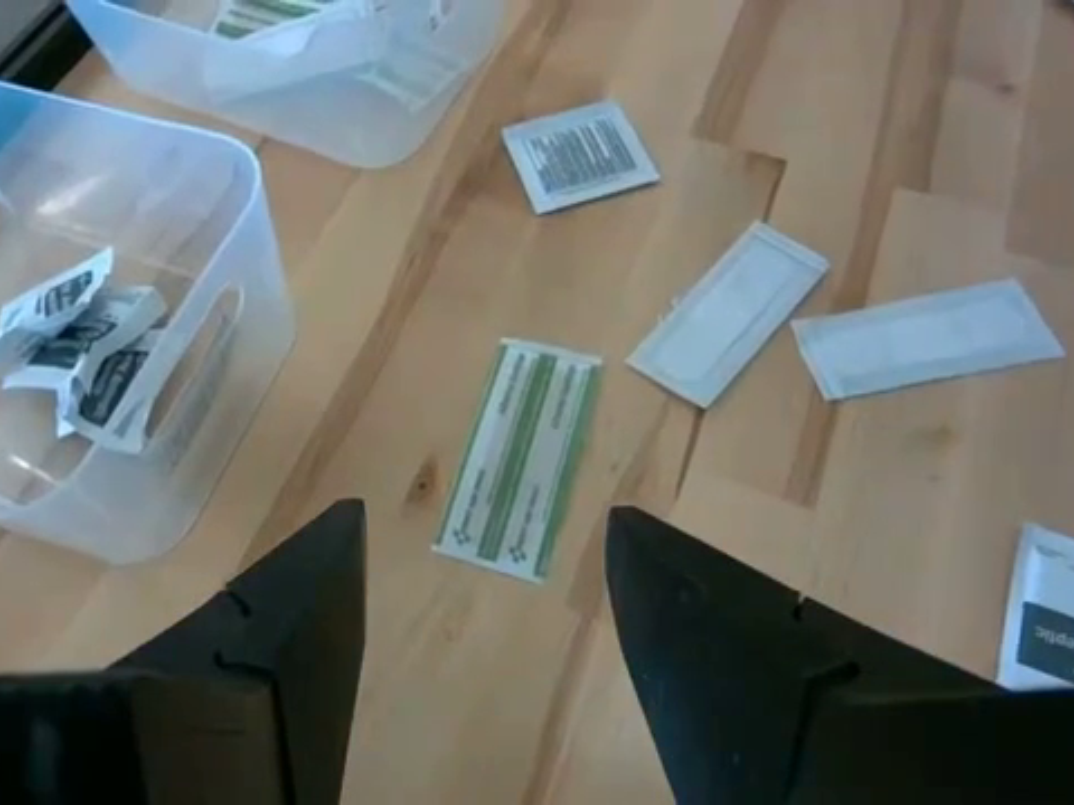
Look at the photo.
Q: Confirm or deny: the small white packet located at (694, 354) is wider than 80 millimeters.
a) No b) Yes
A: a)
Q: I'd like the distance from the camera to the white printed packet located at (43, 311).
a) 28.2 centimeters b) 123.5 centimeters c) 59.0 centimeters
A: a)
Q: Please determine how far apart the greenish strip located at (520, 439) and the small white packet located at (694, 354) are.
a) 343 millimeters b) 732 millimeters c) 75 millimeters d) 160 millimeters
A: c)
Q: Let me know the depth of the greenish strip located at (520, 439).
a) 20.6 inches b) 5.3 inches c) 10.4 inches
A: c)
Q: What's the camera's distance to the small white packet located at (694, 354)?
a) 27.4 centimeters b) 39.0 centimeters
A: a)
